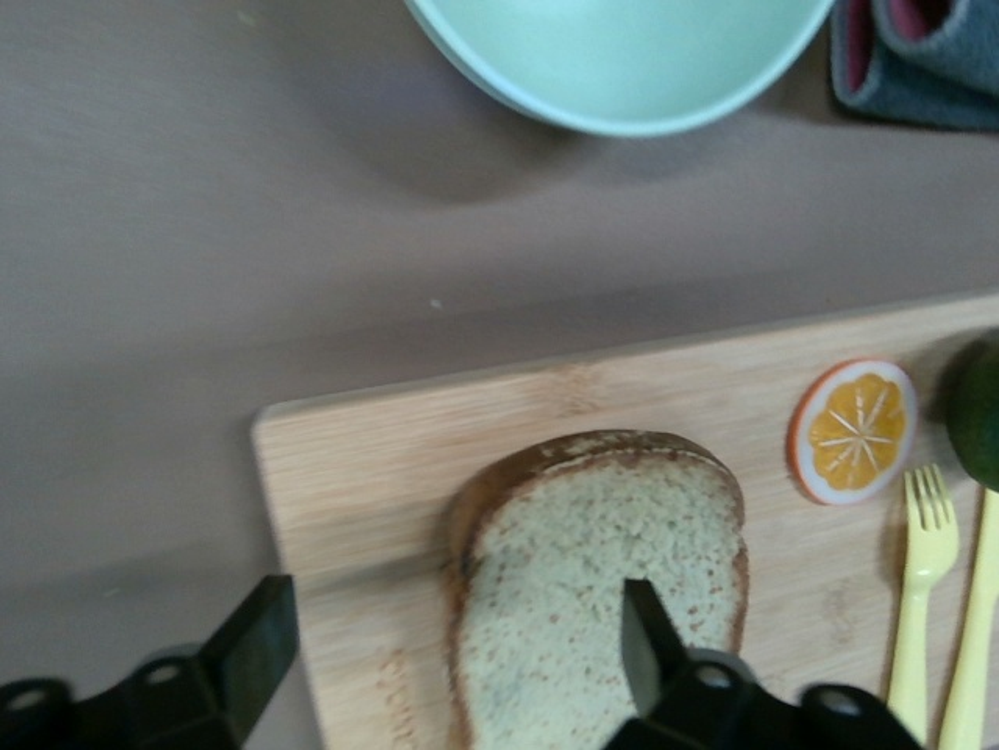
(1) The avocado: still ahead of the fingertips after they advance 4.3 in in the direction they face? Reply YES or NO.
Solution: NO
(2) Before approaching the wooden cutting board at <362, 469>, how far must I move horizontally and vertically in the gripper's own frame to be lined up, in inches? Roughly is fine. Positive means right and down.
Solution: (-1, -1)
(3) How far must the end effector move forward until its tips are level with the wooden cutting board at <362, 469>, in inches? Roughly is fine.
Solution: 1
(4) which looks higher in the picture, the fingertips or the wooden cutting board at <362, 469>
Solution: the wooden cutting board at <362, 469>
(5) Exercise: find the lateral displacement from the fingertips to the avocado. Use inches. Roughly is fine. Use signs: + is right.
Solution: +7
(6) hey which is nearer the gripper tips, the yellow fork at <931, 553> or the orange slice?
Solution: orange slice
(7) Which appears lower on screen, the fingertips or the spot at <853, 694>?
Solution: the spot at <853, 694>
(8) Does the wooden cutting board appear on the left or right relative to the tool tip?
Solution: left
